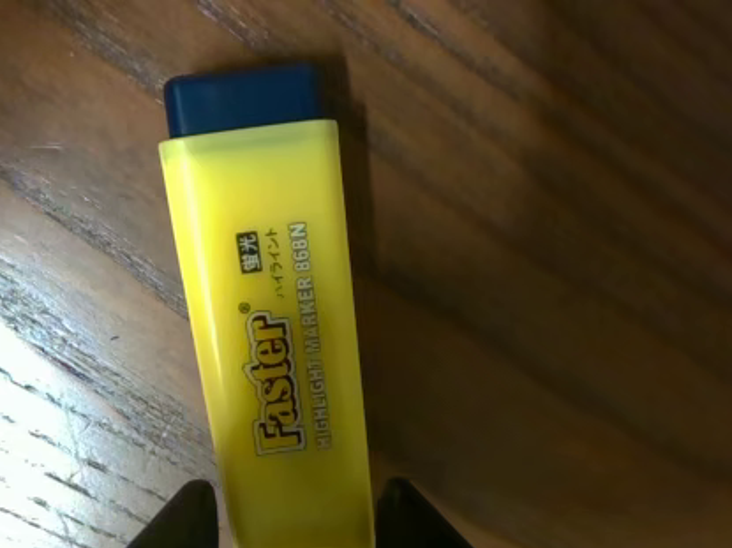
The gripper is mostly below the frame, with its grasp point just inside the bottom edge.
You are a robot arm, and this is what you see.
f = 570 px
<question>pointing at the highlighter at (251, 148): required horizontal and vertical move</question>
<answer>0.5 centimeters to the left and 6.0 centimeters up should do it.</answer>
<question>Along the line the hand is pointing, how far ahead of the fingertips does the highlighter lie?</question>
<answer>The highlighter is 0.6 centimeters ahead.</answer>
